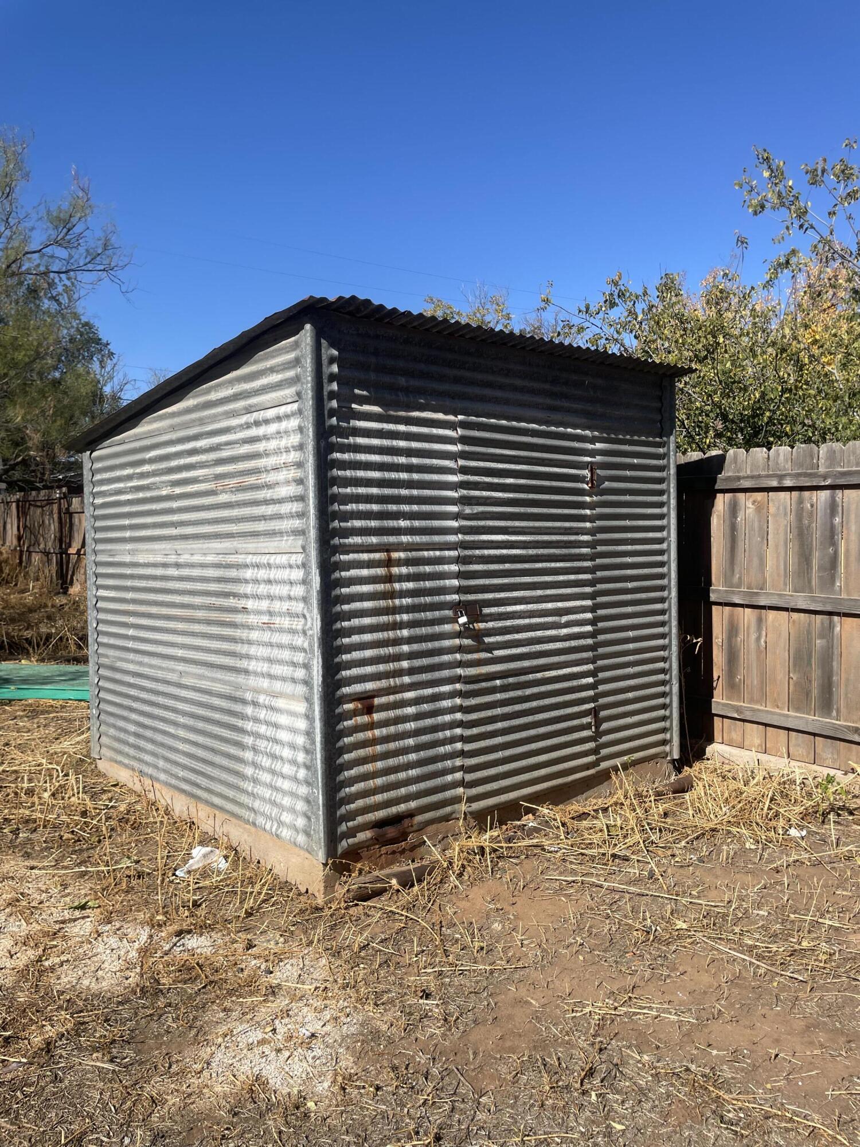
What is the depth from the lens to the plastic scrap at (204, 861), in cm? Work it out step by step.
Edges: (175, 871), (227, 862)
Actual span across the view ≈ 23.3 cm
Span in the image = √((227 - 175)² + (871 - 862)²) = 53 px
Focal length ≈ 860 px
Depth = focal length × actual span / span in the image = 860 × 23.3 / 53 = 378.1 cm
